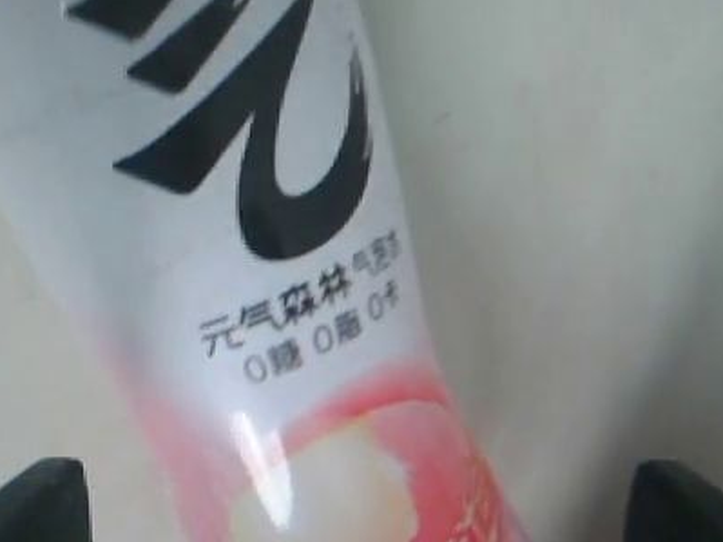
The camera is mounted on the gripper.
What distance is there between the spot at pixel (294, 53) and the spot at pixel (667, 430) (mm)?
Straight line: 156 mm.
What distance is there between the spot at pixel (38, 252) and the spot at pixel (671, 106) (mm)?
Straight line: 150 mm.
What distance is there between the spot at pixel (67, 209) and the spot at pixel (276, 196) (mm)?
Straight line: 29 mm.
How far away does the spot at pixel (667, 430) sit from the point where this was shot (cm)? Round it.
Roughly 23 cm from the viewpoint.
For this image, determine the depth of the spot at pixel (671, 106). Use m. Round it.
Estimated at 0.21 m.
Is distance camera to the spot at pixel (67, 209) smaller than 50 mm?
No
